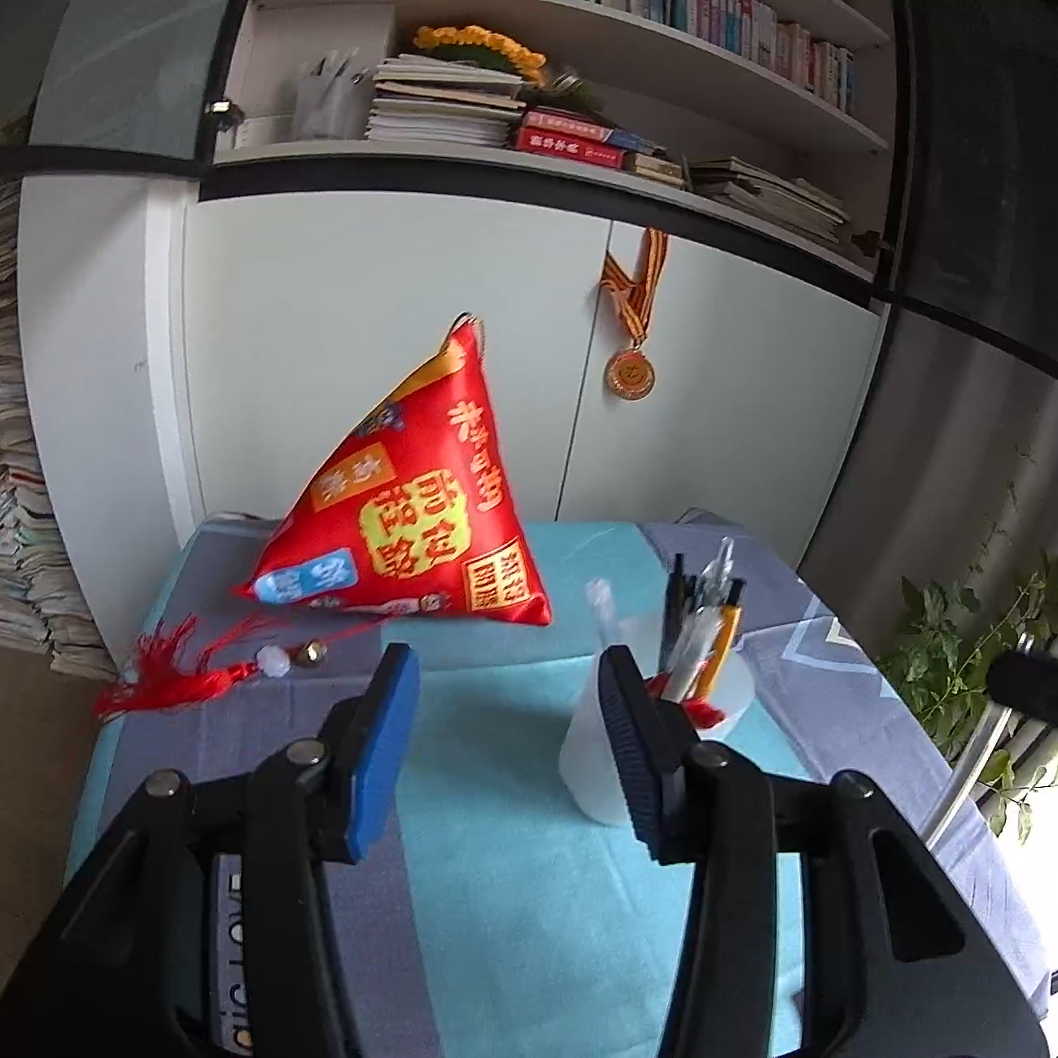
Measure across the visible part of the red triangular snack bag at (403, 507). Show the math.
Physical size ≈ 15.4 cm
Edge pixels: (396, 614), (413, 372)
Size in pixels = √((413 − 396)² + (614 − 372)²) = 243 px
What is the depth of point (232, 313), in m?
0.492
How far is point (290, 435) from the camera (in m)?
0.592
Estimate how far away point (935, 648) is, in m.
0.442
